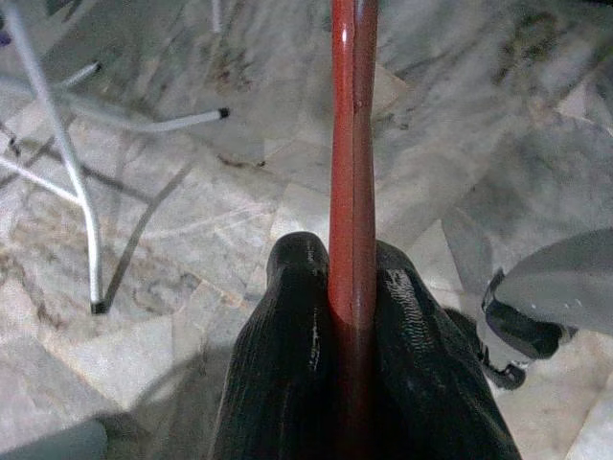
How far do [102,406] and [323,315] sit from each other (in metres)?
0.865

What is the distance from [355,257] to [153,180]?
982mm

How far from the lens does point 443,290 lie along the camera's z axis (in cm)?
78.7

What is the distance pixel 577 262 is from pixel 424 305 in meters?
0.323

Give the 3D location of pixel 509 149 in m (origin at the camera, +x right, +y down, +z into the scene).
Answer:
(0.458, -0.186, 0.894)

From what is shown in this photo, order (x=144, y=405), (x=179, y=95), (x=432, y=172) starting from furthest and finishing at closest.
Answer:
(x=179, y=95) → (x=432, y=172) → (x=144, y=405)

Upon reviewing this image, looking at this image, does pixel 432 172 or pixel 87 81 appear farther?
pixel 87 81

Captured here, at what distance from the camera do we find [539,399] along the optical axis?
0.711 m

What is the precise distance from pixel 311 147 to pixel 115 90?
58.1cm

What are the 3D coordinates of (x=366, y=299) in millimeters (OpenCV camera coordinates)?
(9, 12, 65)

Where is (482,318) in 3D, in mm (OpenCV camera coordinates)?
(220, 114, 498)

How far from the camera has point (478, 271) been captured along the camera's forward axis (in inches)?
31.23

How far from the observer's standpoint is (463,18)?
3.456 ft

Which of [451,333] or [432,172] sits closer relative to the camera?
[451,333]

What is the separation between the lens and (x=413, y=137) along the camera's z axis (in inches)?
36.68

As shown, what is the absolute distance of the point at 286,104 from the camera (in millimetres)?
1005

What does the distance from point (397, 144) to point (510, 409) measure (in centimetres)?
59.9

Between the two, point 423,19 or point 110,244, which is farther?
point 423,19

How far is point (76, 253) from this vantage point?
35.42 inches

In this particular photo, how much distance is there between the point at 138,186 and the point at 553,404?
995 millimetres

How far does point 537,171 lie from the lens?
0.866m

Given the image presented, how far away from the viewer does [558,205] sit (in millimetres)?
830

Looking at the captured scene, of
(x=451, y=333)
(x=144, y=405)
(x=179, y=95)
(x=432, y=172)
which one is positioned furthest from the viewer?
(x=179, y=95)
